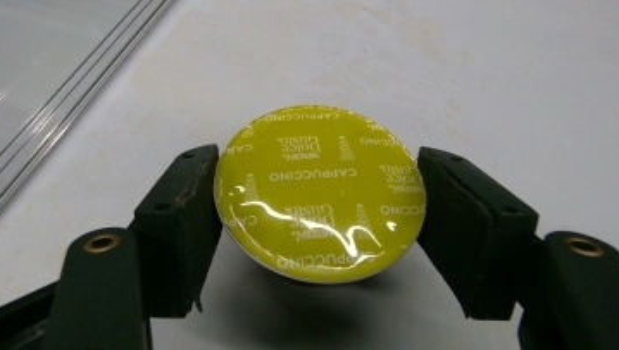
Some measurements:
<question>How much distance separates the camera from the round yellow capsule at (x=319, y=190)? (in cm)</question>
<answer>about 8.6 cm</answer>
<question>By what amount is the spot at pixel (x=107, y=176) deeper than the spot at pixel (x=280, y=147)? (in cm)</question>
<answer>about 4.1 cm</answer>
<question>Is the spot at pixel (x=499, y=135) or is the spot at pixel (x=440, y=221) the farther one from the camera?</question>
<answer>the spot at pixel (x=499, y=135)</answer>
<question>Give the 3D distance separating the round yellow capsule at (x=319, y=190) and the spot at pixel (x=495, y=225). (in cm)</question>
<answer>about 3.6 cm</answer>
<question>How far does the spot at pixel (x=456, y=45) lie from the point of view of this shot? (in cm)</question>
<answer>about 19.1 cm</answer>
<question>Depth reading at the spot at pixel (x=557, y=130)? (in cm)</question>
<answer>about 16.8 cm</answer>
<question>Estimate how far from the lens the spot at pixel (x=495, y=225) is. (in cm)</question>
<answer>about 7.1 cm</answer>
